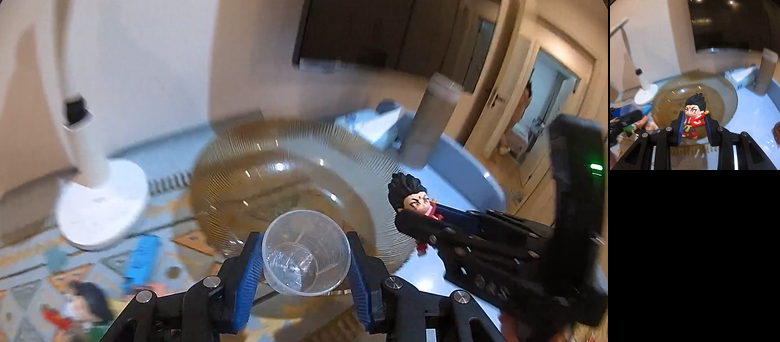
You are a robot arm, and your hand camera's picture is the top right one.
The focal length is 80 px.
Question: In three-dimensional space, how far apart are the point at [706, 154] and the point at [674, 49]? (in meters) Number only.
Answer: 0.435

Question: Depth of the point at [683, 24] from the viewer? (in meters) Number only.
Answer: 0.293

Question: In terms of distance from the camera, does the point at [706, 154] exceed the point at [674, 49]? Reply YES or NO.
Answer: NO

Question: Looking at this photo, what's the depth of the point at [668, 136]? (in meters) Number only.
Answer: 0.062

